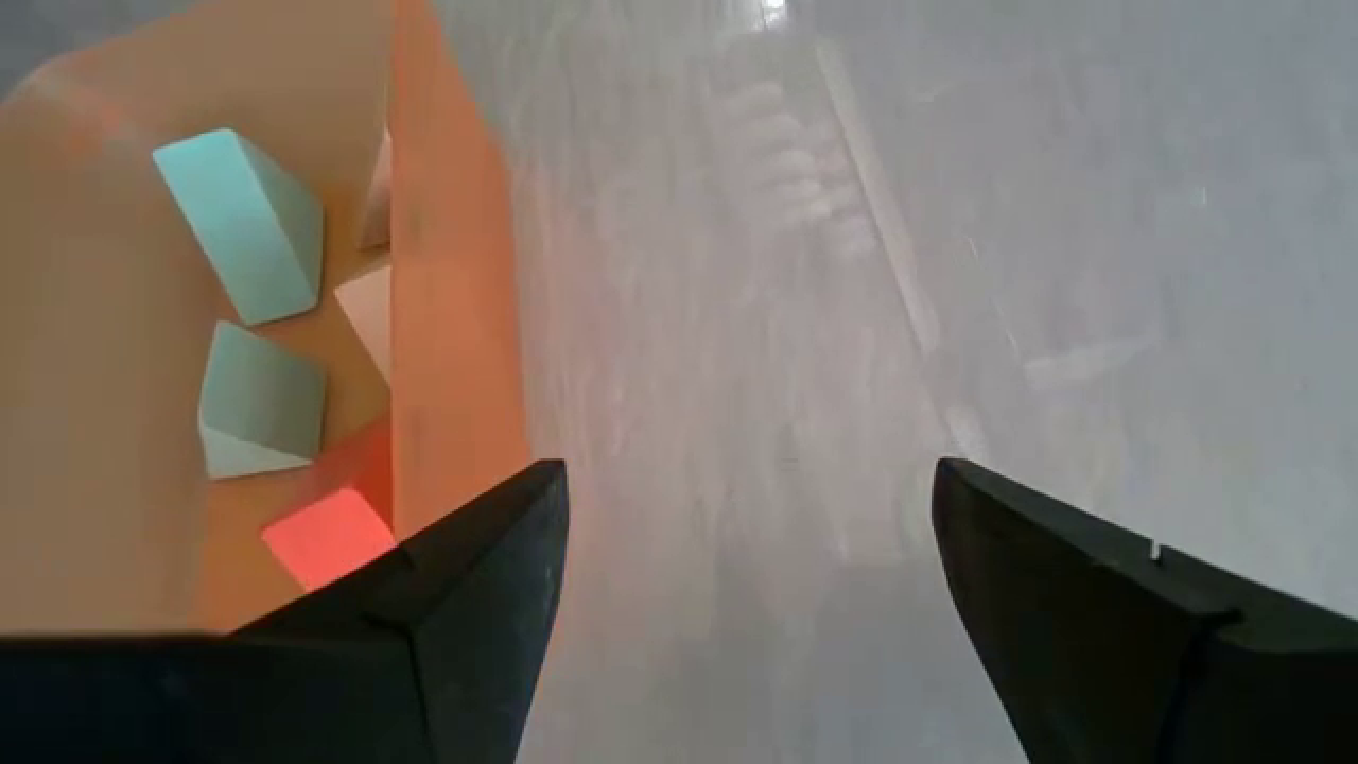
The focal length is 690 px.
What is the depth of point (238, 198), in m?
0.210
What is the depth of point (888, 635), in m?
0.155
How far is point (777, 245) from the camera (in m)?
0.195
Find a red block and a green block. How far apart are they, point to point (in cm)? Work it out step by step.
Red block: at (332, 533), depth ≈ 16.9 cm
Green block: at (251, 211), depth ≈ 21.2 cm
Gap in the image plane ≈ 10.2 cm
Depth gap = 21.2 - 16.9 = 4.3 cm
Straight-line distance = sqrt(gap in the image plane^2 + depth gap^2) = sqrt(10.2^2 + 4.3^2) = 11.1 cm
